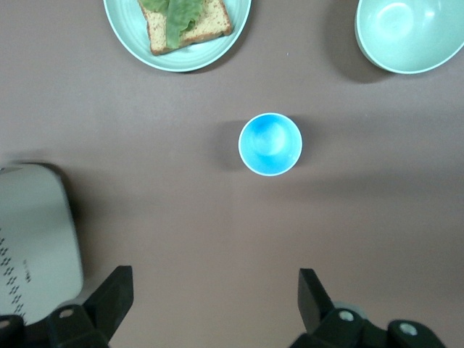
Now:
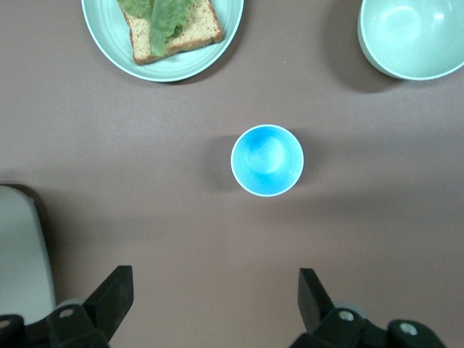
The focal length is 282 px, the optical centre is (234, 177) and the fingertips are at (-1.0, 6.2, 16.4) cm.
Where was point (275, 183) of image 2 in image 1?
[276, 164]
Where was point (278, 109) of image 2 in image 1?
[281, 97]
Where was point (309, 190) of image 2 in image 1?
[307, 170]
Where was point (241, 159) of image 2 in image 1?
[247, 142]
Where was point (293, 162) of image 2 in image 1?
[293, 146]
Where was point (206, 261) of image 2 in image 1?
[214, 234]
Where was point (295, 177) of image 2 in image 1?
[294, 160]
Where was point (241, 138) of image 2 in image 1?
[248, 125]
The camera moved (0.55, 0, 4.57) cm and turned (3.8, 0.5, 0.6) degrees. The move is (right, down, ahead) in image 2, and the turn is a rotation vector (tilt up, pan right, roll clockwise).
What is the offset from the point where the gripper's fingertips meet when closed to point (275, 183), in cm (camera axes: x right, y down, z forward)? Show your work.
Match in image 1: (276, 164)
Lens distortion: small
With the camera's turn undone = (276, 164) rotated by (-3.8, -0.5, -0.6) degrees = (273, 182)
Shift in x = 273 − 275 = -2 px, too small to triangulate
Depth ≈ 34.2 cm
Right of the camera = (x − centre x) × depth / focal length = (275 − 234) × 34.2 / 282 = 5.0 cm
Down from the camera = (y − centre y) × depth / focal length = (183 − 177) × 34.2 / 282 = 0.7 cm
Offset = (right, down, depth) − fingertips = (5.0, 0.7, 34.2) − (-1.0, 6.2, 16.4) = (6.0, -5.5, 17.8) cm
Between the fingers? no
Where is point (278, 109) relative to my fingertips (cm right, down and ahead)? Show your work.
Match in image 1: (281, 97)
Lens distortion: small
With the camera's turn undone = (281, 97) rotated by (-3.8, -0.5, -0.6) degrees = (277, 116)
Shift in y = 116 − 109 = 7 px, too small to triangulate
Depth ≈ 37.1 cm
Right of the camera = (x − centre x) × depth / focal length = (278 − 234) × 37.1 / 282 = 5.8 cm
Down from the camera = (y − centre y) × depth / focal length = (109 − 177) × 37.1 / 282 = -8.9 cm
Offset = (right, down, depth) − fingertips = (5.8, -8.9, 37.1) − (-1.0, 6.2, 16.4) = (6.8, -15.1, 20.7) cm
Between the fingers? no
